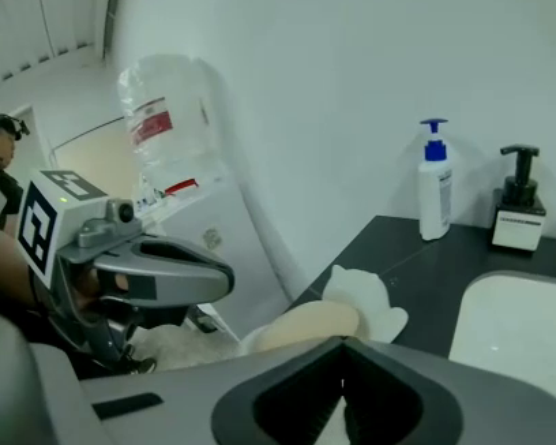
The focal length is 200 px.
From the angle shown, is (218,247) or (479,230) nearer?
(479,230)

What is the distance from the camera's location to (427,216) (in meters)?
0.24

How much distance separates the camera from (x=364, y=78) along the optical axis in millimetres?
287

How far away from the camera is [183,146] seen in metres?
0.65

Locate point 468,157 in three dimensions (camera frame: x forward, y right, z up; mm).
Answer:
(213, 268, 105)

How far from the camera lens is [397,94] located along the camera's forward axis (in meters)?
0.26

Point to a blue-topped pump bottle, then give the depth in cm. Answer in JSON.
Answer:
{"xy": [434, 187], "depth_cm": 21.6}

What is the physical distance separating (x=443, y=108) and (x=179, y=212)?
68.3cm

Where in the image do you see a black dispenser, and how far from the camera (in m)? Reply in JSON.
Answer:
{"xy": [518, 213], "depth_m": 0.138}

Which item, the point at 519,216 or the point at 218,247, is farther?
the point at 218,247

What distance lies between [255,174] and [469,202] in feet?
1.86

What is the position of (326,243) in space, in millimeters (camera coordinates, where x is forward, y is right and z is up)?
(552, 130, -57)

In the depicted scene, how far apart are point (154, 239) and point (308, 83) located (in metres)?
0.38

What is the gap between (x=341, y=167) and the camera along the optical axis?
0.40 m

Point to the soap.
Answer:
(300, 328)

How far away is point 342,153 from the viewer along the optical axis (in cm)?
38.7

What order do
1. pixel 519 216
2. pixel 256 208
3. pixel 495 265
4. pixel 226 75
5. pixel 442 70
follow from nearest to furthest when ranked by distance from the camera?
pixel 519 216, pixel 495 265, pixel 442 70, pixel 226 75, pixel 256 208

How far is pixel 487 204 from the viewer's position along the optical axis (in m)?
0.21

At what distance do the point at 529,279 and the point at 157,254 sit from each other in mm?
408

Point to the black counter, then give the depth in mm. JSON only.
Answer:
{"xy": [442, 275], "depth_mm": 189}

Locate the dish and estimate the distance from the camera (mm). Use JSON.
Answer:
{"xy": [360, 298], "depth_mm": 153}

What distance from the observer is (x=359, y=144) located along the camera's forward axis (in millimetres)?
351
